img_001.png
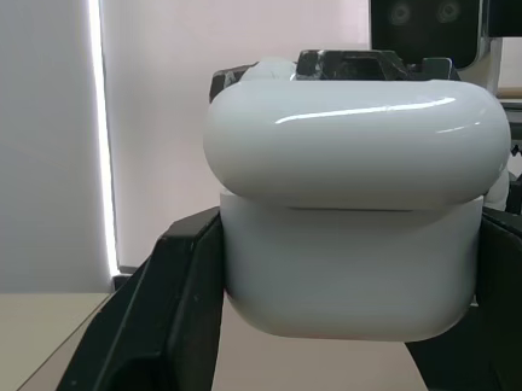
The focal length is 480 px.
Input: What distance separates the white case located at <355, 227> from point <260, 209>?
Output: 18 mm.
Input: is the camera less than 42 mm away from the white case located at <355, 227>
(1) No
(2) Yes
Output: (1) No
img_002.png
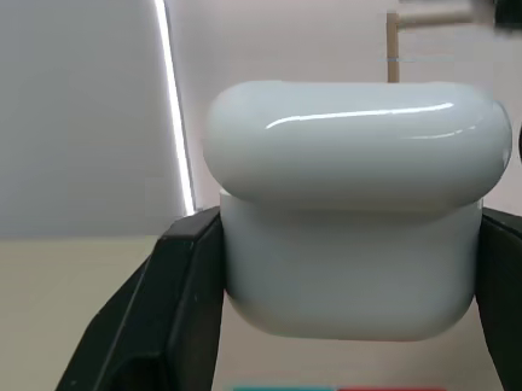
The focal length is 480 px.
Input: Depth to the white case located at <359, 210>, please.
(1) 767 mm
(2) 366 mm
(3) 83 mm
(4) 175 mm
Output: (3) 83 mm
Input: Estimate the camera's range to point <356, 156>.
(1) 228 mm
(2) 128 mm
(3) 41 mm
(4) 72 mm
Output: (4) 72 mm
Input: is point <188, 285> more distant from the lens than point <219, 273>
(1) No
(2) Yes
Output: (1) No
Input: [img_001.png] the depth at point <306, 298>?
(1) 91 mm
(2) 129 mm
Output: (1) 91 mm
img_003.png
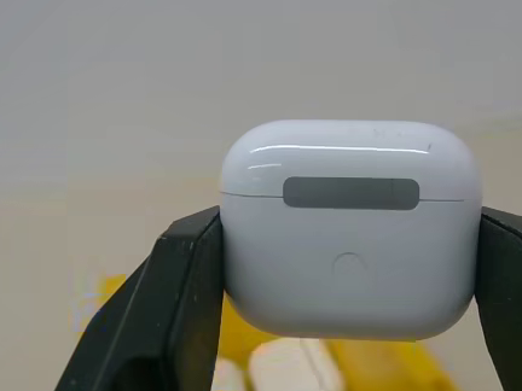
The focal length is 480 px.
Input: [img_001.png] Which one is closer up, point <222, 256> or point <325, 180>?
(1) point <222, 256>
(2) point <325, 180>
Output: (2) point <325, 180>
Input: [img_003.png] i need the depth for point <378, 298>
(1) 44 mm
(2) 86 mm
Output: (2) 86 mm
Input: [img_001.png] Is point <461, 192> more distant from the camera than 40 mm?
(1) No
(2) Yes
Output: (2) Yes
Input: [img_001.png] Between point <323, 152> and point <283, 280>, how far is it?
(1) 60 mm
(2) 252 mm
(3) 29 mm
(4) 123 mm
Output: (3) 29 mm
